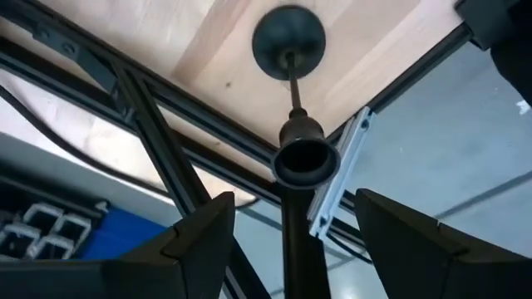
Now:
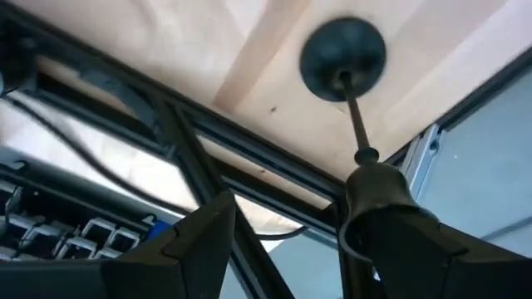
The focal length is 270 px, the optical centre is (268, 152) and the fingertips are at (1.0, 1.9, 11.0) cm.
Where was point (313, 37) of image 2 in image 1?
[264, 20]
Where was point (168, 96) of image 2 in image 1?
[128, 65]
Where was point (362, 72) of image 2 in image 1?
[305, 55]
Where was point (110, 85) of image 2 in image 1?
[67, 48]
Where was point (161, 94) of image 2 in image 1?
[121, 62]
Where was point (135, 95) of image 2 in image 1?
[95, 59]
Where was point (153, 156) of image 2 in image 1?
[111, 123]
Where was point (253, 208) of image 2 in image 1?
[210, 180]
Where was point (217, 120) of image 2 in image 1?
[175, 92]
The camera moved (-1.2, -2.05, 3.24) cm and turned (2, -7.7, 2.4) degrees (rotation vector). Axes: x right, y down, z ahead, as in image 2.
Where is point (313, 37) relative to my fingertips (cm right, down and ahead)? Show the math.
In image 1: (264, 20)
Lens distortion: small
Corrected for the turn = (264, 20) rotated by (-2, 7.7, -2.4) degrees = (295, 30)
Shift in x = 295 − 313 = -18 px
Pixels from centre = 295 − 268 = 27 px
Depth = (focal length × move right − pixels from centre × move ahead) / shift = (270 × (-1.2) − 27 × 3.24) / (-18) = (-324 − 87.48) / (-18) = -411.48 / (-18) = 22.9 cm
Right of the camera = (x − centre x) × depth / focal length = (313 − 268) × 22.9 / 270 = 3.8 cm
Down from the camera = (y − centre y) × depth / focal length = (37 − 152) × 22.9 / 270 = -9.8 cm
From the fingertips = (right, down, depth) − fingertips = (3.8, -9.8, 22.9) − (1.0, 1.9, 11.0) = (2.8, -11.7, 11.9) cm
Would closing now pinch that exact spot? no
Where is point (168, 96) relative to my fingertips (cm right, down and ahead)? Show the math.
In image 1: (128, 65)
Lens distortion: small, but there's too little parallax to triangulate reliably
Depth by eye ≈ 25.5 cm
Right of the camera = (x − centre x) × depth / focal length = (168 − 268) × 25.5 / 270 = -9.4 cm
Down from the camera = (y − centre y) × depth / focal length = (96 − 152) × 25.5 / 270 = -5.3 cm
From the fingertips = (right, down, depth) − fingertips = (-9.4, -5.3, 25.5) − (1.0, 1.9, 11.0) = (-10.4, -7.2, 14.5) cm
Would closing now pinch that exact spot? no
